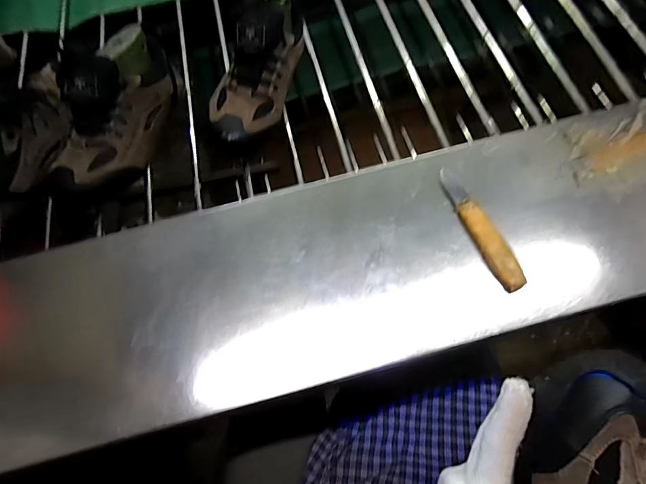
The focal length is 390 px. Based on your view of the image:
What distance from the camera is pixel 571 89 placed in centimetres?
56.5

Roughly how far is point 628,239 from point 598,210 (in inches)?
1.72

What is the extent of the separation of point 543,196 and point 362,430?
1.208 feet

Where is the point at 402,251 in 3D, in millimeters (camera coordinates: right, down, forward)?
(91, 11, 443)

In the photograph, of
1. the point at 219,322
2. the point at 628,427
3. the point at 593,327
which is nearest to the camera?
the point at 628,427

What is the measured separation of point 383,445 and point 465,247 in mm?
268

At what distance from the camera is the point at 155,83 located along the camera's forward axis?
54.7cm

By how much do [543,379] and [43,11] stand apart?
0.973 m

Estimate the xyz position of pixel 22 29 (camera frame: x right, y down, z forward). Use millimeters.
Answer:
(-544, -385, 700)

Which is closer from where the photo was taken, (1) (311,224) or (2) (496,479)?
(2) (496,479)

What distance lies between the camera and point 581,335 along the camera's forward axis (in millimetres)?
1034

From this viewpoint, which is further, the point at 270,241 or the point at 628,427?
the point at 270,241

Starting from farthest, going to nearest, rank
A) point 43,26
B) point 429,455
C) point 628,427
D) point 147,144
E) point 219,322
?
point 43,26 > point 147,144 > point 429,455 > point 219,322 > point 628,427

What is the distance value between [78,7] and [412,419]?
919mm

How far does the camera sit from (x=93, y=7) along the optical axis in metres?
0.727

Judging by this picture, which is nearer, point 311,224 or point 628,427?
point 628,427

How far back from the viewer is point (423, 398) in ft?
1.691

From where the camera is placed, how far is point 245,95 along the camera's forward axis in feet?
1.706

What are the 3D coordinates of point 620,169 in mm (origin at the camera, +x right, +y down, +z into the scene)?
(357, -88, 465)

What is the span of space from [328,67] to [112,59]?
691 millimetres

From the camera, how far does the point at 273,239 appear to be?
45.6 centimetres

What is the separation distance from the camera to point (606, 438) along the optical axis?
262 millimetres

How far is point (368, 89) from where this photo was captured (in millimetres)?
596
